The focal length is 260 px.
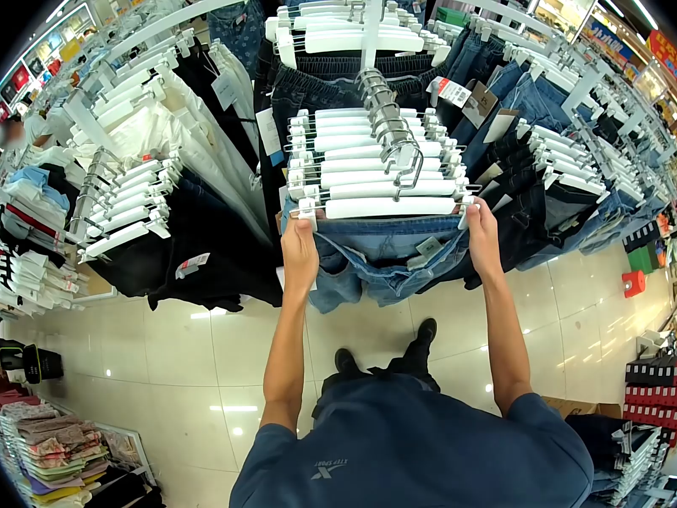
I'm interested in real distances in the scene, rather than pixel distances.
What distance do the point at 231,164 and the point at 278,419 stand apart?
684 mm

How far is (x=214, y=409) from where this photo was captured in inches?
49.32

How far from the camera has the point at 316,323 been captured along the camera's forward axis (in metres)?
1.514

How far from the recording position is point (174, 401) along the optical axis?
4.134 feet

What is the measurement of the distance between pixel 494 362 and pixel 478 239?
0.221 m

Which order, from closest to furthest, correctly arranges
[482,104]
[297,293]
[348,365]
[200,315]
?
[297,293] → [482,104] → [348,365] → [200,315]

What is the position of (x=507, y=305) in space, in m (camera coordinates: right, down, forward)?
(0.273, 0.079, 0.349)

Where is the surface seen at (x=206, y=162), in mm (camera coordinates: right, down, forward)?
(-308, -217, 525)

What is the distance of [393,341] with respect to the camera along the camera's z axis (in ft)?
4.650

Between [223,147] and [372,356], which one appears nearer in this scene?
[223,147]

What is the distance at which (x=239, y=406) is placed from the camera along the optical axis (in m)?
1.288

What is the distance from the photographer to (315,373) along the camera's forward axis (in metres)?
1.364

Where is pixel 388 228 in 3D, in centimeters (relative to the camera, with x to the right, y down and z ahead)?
(8.2, -4.2, 42.1)

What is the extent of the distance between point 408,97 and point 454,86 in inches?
3.88

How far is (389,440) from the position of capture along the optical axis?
24.4 cm

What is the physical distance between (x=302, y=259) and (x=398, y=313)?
1.227 metres

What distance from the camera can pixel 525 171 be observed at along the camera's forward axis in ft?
1.607

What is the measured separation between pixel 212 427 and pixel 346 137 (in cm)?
173.2

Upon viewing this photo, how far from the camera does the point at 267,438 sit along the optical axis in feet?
0.956

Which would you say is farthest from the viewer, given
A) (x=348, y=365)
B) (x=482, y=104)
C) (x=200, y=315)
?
(x=200, y=315)

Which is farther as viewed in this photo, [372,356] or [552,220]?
[372,356]

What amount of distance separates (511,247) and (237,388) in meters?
1.569

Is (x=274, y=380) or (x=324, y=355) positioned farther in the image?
(x=324, y=355)
